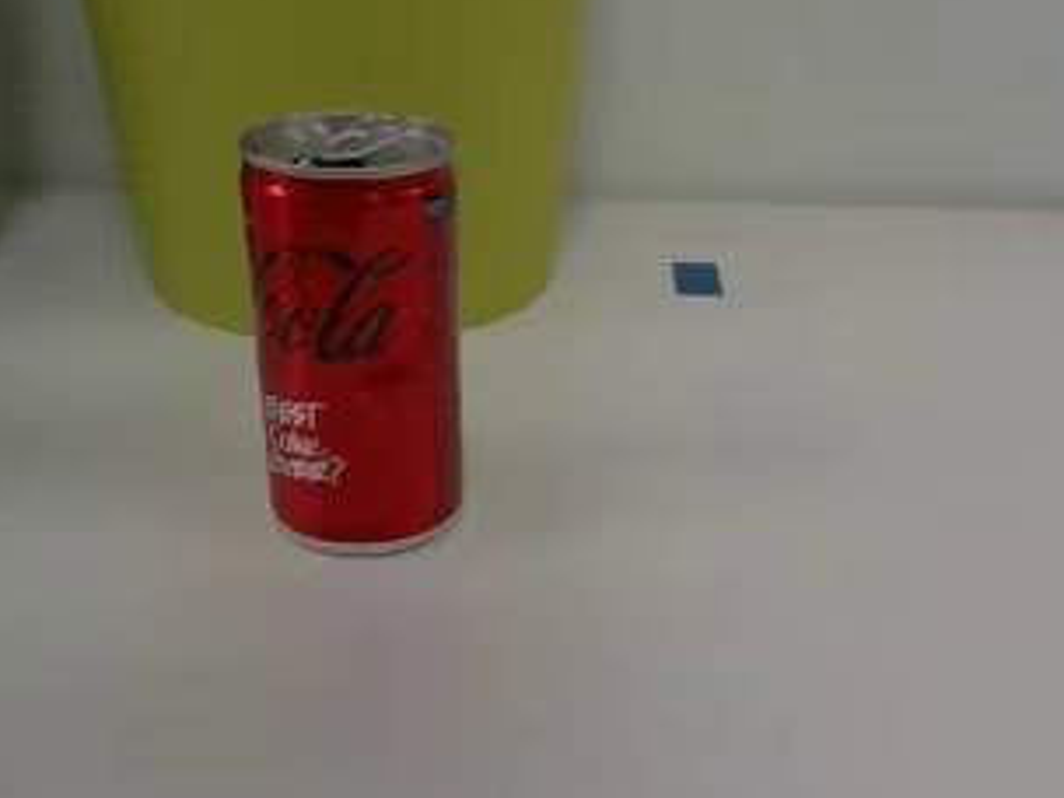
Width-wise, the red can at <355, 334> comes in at two inches.
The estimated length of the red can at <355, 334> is four inches.
